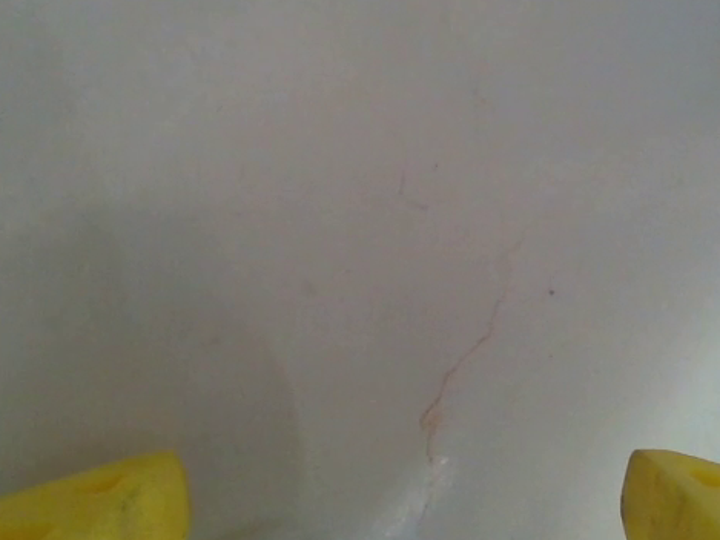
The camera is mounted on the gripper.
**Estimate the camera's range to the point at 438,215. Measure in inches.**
4.7 in

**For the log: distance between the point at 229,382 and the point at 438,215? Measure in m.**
0.051 m

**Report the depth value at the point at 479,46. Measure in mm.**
123 mm

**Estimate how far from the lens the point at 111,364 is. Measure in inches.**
3.9 in

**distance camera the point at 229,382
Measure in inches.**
4.2 in

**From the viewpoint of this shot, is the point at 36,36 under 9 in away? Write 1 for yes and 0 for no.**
1

